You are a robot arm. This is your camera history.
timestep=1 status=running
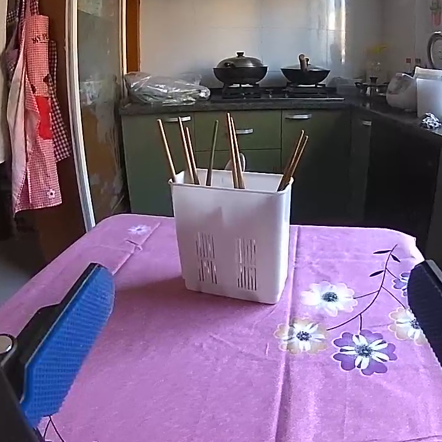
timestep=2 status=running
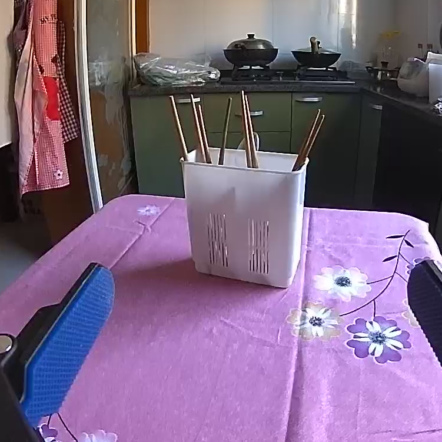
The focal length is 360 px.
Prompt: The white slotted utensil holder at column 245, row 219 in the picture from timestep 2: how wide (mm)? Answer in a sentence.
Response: The span of the white slotted utensil holder at column 245, row 219 in the picture from timestep 2 from edge to edge is 141 mm.

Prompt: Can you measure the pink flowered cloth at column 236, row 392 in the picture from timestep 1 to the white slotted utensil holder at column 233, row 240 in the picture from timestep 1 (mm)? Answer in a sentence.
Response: A straight line from the pink flowered cloth at column 236, row 392 in the picture from timestep 1 to the white slotted utensil holder at column 233, row 240 in the picture from timestep 1 would be 181 mm long.

